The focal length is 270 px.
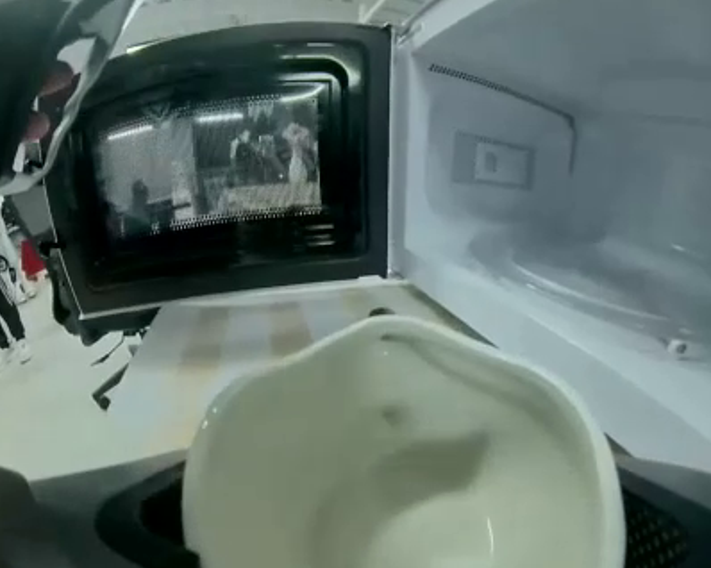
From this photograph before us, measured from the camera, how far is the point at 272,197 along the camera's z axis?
0.802ft

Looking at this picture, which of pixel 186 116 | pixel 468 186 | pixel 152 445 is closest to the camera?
pixel 152 445

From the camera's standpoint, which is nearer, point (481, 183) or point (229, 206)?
point (229, 206)

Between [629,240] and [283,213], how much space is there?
0.395 m

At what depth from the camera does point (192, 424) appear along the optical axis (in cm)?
12.9

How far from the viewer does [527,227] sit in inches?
11.71

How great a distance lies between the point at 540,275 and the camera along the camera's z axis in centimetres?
16.5

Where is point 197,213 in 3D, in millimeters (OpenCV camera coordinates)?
(-146, -67, 238)

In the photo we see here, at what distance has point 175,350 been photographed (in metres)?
0.191

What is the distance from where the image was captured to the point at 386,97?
0.216 m

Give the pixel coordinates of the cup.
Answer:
(402, 549)

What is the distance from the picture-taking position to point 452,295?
19.5 centimetres

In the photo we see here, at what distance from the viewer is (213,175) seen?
23.1 cm

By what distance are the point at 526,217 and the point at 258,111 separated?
0.320 m

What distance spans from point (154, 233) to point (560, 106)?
0.456 metres

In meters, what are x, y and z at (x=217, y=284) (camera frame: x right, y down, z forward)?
(-0.136, -0.002, 0.257)

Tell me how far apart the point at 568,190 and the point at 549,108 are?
11.3 centimetres

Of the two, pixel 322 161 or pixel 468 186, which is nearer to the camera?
pixel 322 161
